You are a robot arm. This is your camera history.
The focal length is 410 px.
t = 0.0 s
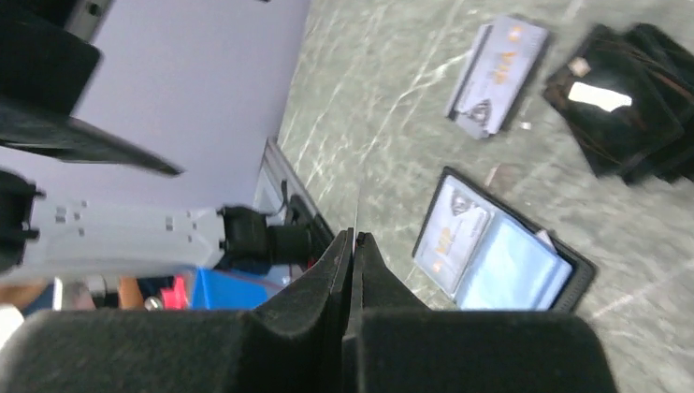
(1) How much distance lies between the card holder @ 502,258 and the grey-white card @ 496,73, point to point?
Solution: Around 0.149 metres, point to point.
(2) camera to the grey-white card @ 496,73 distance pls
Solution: It's about 0.322 metres away.
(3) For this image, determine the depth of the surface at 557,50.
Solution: Maybe 0.286 metres.
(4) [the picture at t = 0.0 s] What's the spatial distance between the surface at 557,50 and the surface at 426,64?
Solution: It's about 0.151 metres.
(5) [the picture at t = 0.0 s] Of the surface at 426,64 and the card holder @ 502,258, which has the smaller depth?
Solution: Going with the card holder @ 502,258.
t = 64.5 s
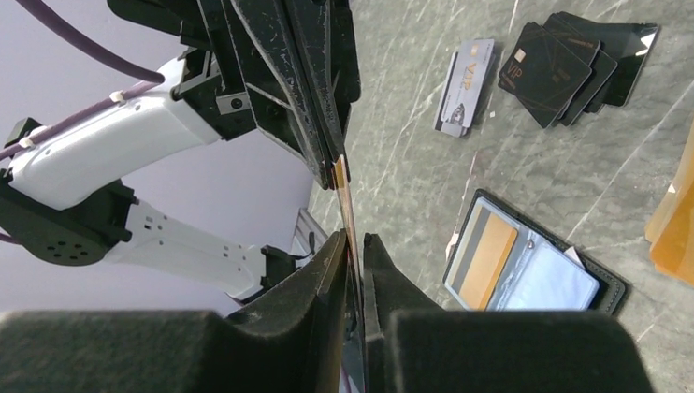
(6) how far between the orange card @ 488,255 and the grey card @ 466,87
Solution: Roughly 0.172 metres in a straight line.
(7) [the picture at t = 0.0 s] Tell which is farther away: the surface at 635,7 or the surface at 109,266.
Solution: Probably the surface at 109,266.
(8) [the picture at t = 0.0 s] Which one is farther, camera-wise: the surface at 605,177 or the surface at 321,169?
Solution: The surface at 321,169 sits farther back.
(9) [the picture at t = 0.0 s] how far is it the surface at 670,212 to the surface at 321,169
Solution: It comes to 0.467 metres.
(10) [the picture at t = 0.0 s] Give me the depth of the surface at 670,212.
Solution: It's about 0.221 metres away.
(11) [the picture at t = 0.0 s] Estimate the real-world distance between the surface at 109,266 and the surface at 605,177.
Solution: They're about 0.489 metres apart.
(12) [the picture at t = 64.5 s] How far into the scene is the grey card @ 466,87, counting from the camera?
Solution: The grey card @ 466,87 sits about 0.402 metres away.
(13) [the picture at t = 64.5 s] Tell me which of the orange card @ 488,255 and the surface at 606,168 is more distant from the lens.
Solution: The orange card @ 488,255 is the more distant one.
